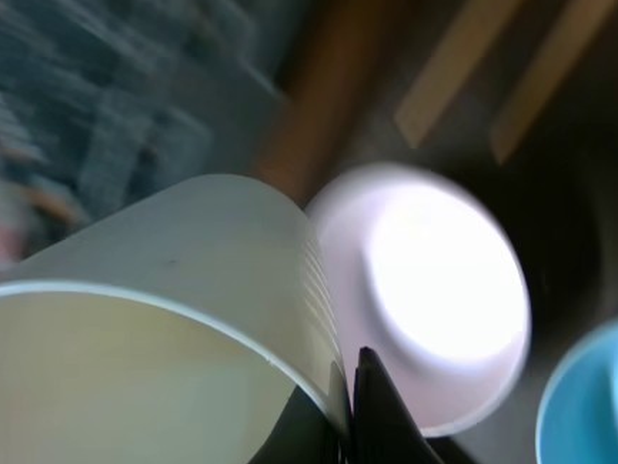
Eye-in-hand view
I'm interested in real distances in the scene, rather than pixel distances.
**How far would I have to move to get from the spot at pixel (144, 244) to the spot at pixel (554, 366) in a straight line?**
207 millimeters

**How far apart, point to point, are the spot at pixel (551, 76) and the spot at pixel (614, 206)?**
68 millimeters

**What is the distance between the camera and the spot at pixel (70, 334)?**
113 millimeters

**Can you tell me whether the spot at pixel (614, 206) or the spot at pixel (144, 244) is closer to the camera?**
the spot at pixel (144, 244)

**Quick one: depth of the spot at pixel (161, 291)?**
66 millimeters

